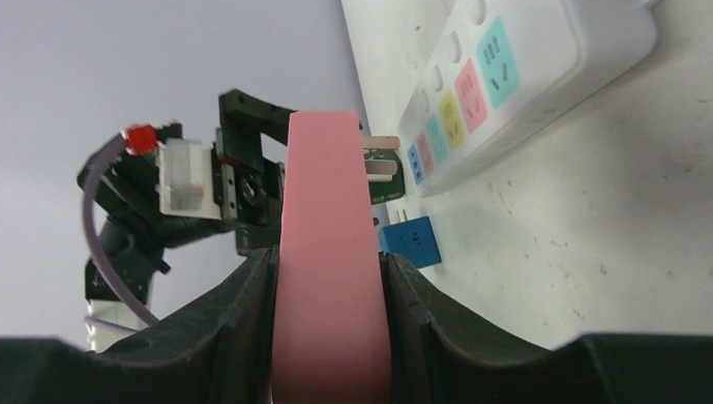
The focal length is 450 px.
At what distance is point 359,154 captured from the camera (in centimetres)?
16.8

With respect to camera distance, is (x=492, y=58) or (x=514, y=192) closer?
(x=492, y=58)

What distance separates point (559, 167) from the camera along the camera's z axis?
0.788 ft

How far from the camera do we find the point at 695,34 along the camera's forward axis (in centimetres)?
14.4

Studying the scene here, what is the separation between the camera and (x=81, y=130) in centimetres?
76.0

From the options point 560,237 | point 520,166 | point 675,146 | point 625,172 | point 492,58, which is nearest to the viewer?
point 675,146

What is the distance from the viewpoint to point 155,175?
1.259 ft

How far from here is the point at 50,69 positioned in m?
0.734

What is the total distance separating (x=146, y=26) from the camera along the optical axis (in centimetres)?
74.4

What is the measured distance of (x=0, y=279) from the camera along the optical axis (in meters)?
0.788

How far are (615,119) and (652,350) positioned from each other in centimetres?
18.3

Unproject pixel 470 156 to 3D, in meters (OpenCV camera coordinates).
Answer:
(0.070, -0.028, 0.282)

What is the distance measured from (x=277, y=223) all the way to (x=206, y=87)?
49.5 centimetres

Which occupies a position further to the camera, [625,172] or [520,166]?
[520,166]

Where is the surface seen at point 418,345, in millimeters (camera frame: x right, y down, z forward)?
(11, 27, 84)

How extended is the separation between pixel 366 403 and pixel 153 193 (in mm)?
338

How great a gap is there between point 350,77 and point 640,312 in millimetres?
680

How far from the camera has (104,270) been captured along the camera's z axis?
37.3 cm

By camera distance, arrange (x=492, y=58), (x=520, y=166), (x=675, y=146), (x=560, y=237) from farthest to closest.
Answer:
(x=520, y=166) → (x=560, y=237) → (x=492, y=58) → (x=675, y=146)

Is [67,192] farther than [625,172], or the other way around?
[67,192]

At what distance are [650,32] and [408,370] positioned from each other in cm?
14.0

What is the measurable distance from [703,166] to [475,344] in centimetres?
13.2

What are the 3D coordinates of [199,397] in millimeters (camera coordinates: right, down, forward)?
(-22, 27, 61)
